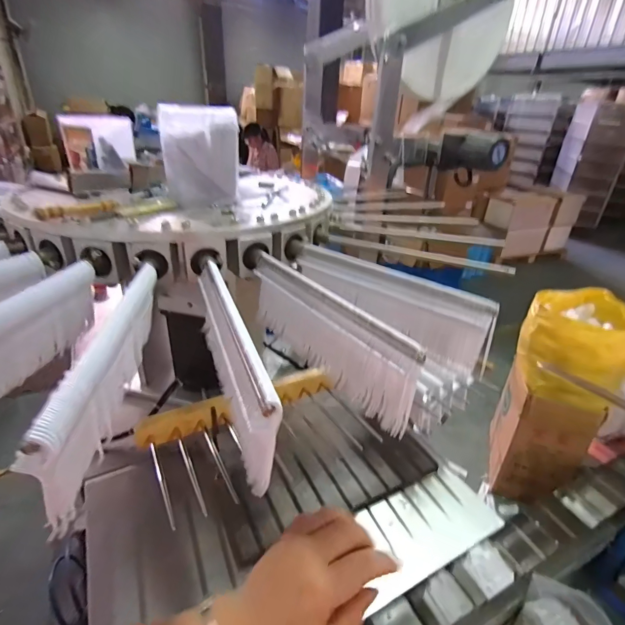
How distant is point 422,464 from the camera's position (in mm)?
549

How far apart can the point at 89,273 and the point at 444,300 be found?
0.325 meters

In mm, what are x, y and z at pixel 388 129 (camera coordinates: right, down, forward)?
(159, -382, 795)

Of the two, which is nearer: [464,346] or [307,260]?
[464,346]

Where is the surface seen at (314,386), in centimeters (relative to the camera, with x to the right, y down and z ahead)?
(0.3, 10.2, 52.4)

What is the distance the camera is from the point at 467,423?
204.6 cm

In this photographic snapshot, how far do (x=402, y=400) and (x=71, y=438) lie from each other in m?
0.205

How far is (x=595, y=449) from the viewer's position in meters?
1.928

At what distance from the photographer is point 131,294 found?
30.4cm

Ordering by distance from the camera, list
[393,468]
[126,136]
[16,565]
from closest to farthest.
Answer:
[126,136], [393,468], [16,565]

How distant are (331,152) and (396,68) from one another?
1.194ft

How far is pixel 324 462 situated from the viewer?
1.783 ft

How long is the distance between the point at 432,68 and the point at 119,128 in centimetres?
79.3

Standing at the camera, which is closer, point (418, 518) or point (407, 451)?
point (418, 518)

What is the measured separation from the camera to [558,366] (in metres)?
1.362

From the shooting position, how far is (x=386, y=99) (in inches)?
30.10

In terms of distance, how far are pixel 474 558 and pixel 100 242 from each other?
123.0cm

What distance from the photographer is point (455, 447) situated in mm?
2053

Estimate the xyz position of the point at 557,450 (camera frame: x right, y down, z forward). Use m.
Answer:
(0.968, 0.546, 1.504)

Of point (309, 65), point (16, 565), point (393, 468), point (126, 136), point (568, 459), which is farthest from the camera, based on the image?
point (568, 459)

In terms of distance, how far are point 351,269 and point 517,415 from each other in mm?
1415

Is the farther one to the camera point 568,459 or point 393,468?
point 568,459

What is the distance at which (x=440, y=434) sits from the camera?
2121 mm
